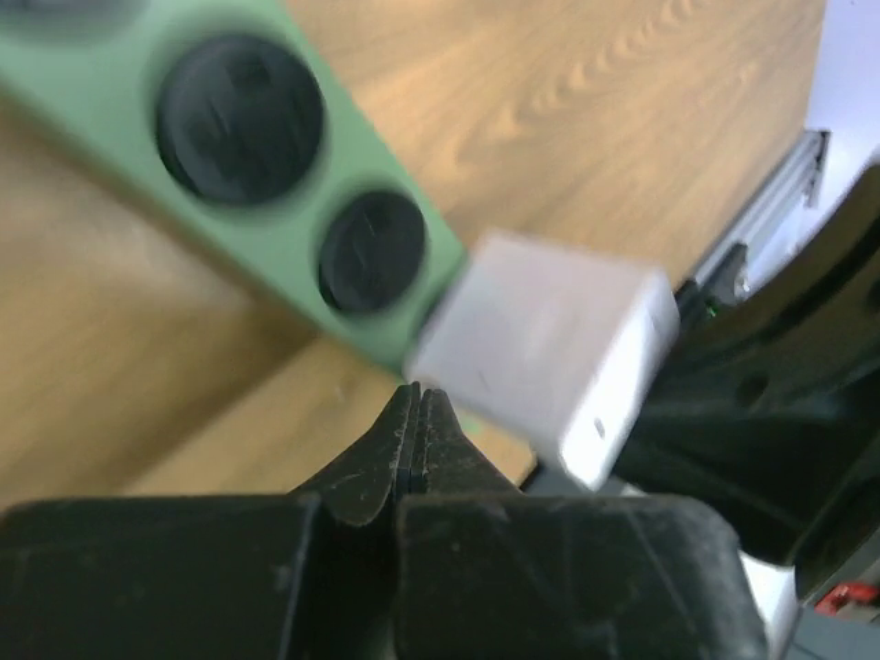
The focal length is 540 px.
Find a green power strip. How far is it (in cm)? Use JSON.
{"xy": [206, 102], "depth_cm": 9.7}
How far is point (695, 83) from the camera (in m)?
0.322
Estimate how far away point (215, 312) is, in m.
0.144
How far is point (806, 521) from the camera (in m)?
0.131
